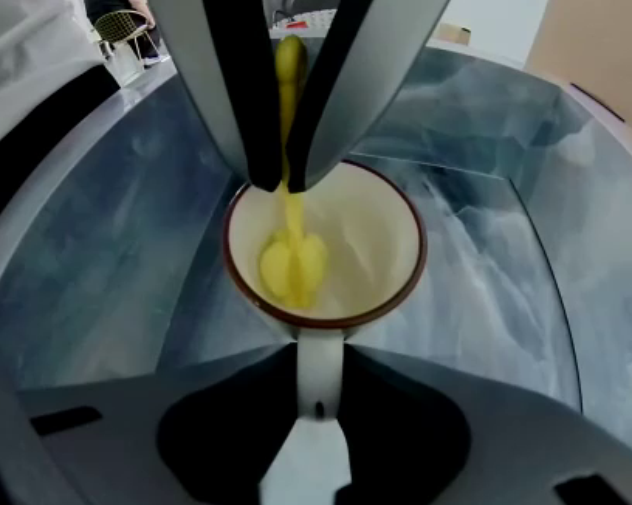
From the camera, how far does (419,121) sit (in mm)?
206

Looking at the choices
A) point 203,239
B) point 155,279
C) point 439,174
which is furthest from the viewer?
point 439,174

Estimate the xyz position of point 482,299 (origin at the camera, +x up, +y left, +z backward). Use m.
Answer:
(-0.041, -0.137, -0.168)

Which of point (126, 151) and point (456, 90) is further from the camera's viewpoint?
point (456, 90)

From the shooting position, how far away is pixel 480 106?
0.175m

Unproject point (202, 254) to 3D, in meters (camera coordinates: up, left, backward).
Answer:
(-0.003, 0.096, -0.187)

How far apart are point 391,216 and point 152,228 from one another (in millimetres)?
142

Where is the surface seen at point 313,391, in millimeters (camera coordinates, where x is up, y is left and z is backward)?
(-56, 1, -89)

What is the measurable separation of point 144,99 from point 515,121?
322 mm

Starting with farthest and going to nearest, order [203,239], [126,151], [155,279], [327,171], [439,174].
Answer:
[439,174] > [203,239] > [155,279] > [126,151] > [327,171]

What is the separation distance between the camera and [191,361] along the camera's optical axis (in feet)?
0.481

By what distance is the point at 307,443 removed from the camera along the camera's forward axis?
0.126 meters

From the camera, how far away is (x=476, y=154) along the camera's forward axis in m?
0.224

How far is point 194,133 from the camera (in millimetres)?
157

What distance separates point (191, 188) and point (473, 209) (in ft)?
0.882

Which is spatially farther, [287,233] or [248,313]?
[248,313]

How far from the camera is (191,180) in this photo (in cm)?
16.6

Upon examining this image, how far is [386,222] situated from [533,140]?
0.248 m

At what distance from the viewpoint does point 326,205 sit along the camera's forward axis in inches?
4.68

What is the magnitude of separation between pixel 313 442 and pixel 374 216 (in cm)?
14.3

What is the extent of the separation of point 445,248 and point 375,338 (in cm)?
10.4

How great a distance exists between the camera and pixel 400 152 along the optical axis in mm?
242

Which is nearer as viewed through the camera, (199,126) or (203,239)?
(199,126)
